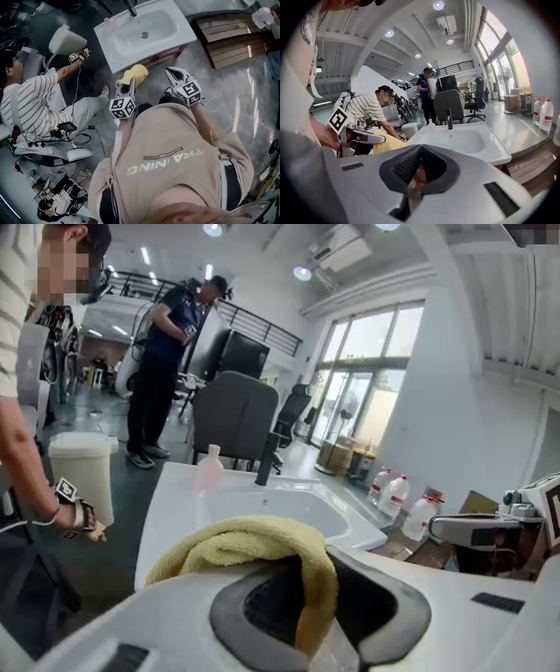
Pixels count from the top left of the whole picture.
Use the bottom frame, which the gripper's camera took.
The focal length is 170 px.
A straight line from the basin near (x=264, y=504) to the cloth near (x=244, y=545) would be 0.5 m long.
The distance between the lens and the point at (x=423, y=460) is 2.1 m.
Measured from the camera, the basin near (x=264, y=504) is 0.5 m away.
